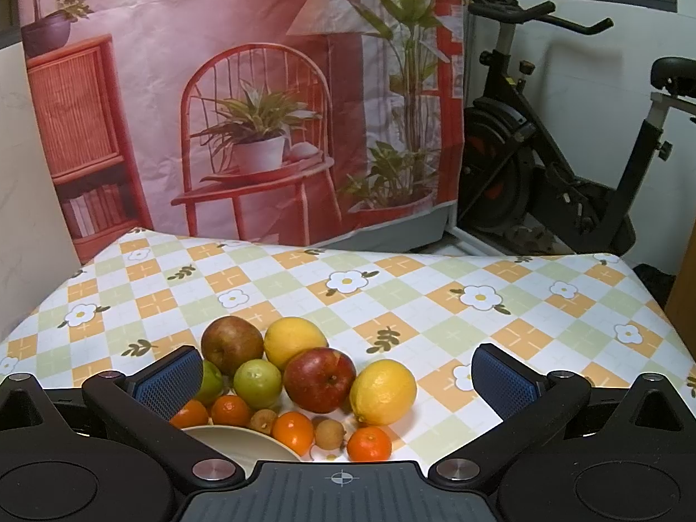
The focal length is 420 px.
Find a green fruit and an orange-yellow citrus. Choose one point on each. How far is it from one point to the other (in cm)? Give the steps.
Green fruit: at (258, 383), depth ≈ 36.5 cm
Orange-yellow citrus: at (295, 342), depth ≈ 39.8 cm
Gap across the image ≈ 4.6 cm
Depth gap = 39.8 - 36.5 = 3.3 cm
Total distance = sqrt(gap across the image^2 + depth gap^2) = sqrt(4.6^2 + 3.3^2) = 5.7 cm
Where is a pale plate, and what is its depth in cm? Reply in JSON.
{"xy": [240, 446], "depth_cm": 32.2}
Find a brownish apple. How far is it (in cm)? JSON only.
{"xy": [233, 344], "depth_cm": 39.4}
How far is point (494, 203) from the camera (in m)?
1.43
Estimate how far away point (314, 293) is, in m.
0.55
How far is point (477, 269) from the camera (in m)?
0.57
